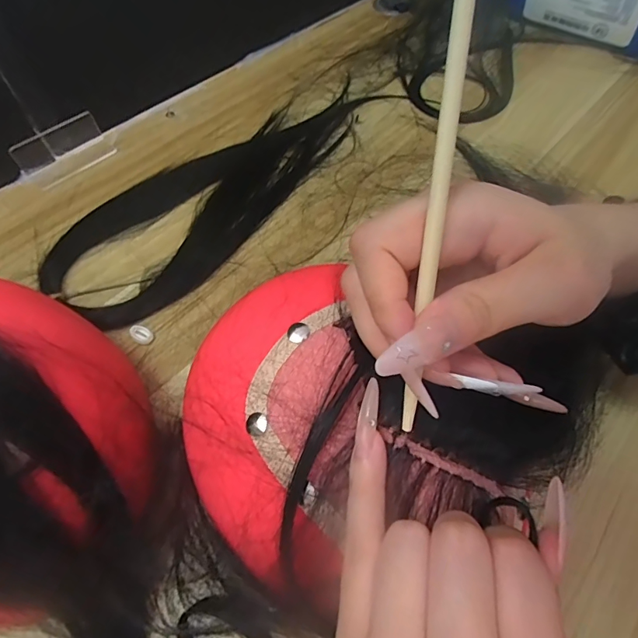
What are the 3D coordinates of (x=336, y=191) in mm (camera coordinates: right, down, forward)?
(17, -116, 402)

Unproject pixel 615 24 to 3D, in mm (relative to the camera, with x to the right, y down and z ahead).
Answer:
(334, -332, 483)

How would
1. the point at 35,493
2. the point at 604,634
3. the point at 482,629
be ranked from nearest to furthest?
the point at 482,629 < the point at 35,493 < the point at 604,634

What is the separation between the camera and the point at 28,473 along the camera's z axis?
19.5 centimetres

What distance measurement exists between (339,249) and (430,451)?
230 mm

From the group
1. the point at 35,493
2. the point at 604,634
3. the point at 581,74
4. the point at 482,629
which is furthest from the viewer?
the point at 581,74

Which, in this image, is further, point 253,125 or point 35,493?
point 253,125

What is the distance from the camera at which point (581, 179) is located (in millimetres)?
393

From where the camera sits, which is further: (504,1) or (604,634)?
(504,1)

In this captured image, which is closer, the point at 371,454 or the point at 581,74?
the point at 371,454

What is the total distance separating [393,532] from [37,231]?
39.2 centimetres

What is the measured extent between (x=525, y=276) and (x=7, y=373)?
0.706ft

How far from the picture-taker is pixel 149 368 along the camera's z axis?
0.323 meters

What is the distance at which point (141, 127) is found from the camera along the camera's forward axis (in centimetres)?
46.4

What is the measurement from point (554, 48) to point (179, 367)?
56.6 cm

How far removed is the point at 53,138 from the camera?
0.425m

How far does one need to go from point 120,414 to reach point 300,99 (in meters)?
0.379

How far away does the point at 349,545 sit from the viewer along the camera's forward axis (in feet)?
0.508

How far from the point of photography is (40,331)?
230 millimetres

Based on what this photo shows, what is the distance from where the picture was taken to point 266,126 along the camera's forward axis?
45.3 cm

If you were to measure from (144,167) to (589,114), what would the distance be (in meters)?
0.456

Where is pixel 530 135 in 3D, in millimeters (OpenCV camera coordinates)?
(207, -179, 425)

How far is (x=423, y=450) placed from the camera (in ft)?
0.562
